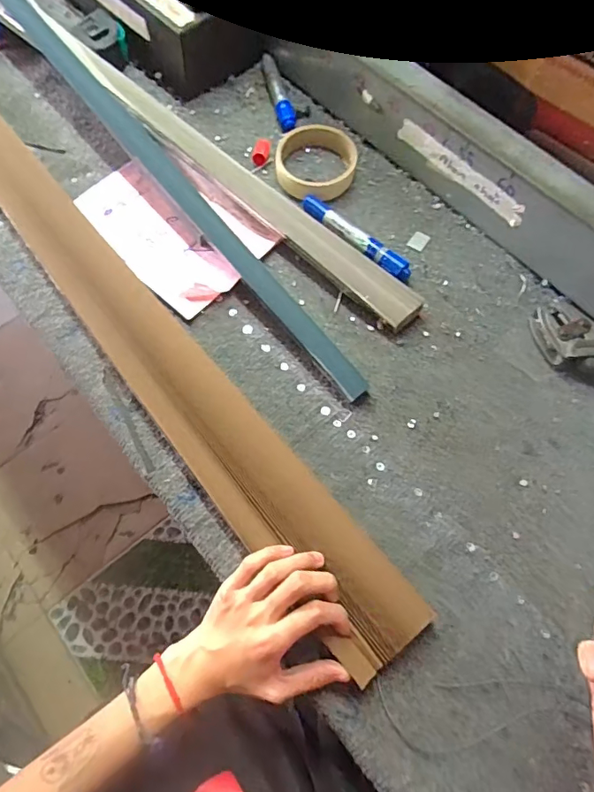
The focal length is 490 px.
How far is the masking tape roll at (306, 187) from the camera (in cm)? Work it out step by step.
Endpoints: (274, 163), (357, 163)
True size ≈ 8.9 cm
Size in pixels = 357 − 274 = 83 px
Distance from the camera = focal length × true size ÷ size in pixels = 490 × 8.9 ÷ 83 = 52.5 cm
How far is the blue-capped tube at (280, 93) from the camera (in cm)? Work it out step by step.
Endpoints: (266, 53), (291, 130)
True size ≈ 9.4 cm
Size in pixels = √((291 − 266)² + (130 − 53)²) = 81 px
Distance from the camera = focal length × true size ÷ size in pixels = 490 × 9.4 ÷ 81 = 56.9 cm
